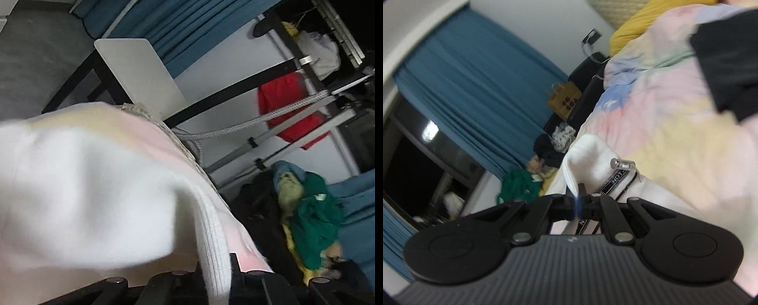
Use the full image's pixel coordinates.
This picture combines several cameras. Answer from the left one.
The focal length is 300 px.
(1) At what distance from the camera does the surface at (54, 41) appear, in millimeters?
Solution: 1584 millimeters
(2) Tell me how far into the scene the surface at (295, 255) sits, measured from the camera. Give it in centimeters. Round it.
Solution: 138 centimeters
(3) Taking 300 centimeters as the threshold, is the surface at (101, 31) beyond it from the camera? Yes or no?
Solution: no
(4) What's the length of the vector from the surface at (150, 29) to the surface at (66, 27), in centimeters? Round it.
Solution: 56 centimeters
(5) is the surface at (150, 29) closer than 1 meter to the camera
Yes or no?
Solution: no
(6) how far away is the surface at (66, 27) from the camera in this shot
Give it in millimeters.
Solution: 1754 millimeters
